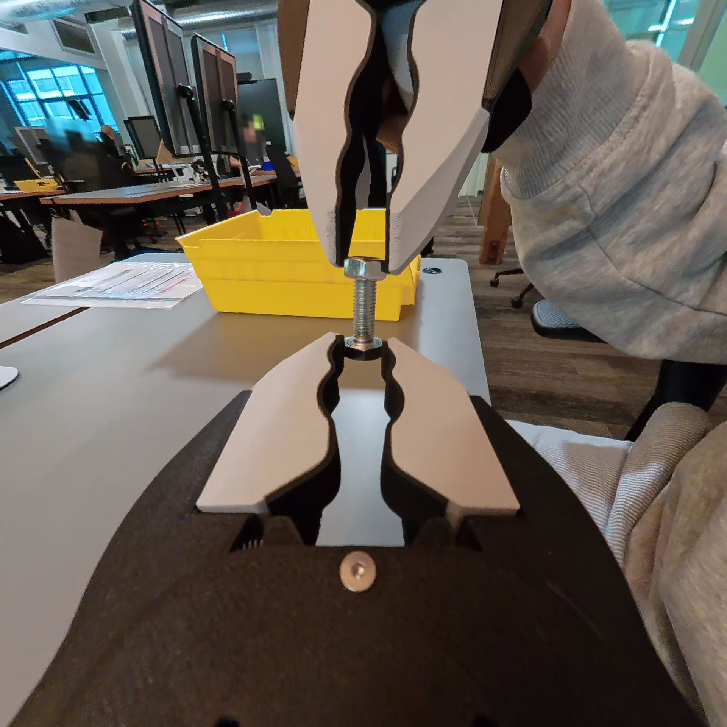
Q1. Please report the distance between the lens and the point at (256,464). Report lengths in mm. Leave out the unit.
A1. 72

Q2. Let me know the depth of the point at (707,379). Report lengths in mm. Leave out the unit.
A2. 301

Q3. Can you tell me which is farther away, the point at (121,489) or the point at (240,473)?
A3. point at (121,489)

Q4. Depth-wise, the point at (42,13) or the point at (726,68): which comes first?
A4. point at (726,68)

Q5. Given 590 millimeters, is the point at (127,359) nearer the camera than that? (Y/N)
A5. Y

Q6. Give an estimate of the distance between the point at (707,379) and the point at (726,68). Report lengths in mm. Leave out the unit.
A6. 4822

